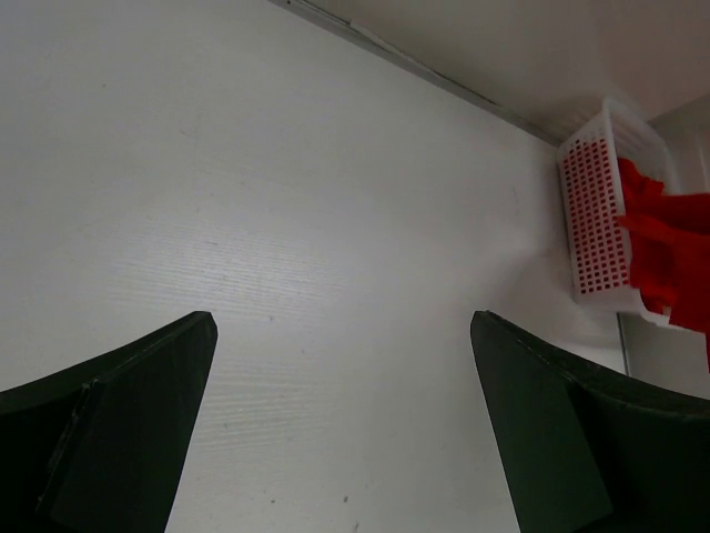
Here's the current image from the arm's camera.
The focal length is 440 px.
Let me know the depth of the white slotted basket @ <594, 211>. (in cm)

65.2

How far from the white slotted basket @ <594, 211> is the point at <73, 413>? (in cm)

71.5

Given the point at <546, 122> and the point at <501, 335>, return the one farther from the camera.

point at <546, 122>

Compare the depth of the point at <235, 484> and the point at <632, 375>. Which is farther?

point at <632, 375>

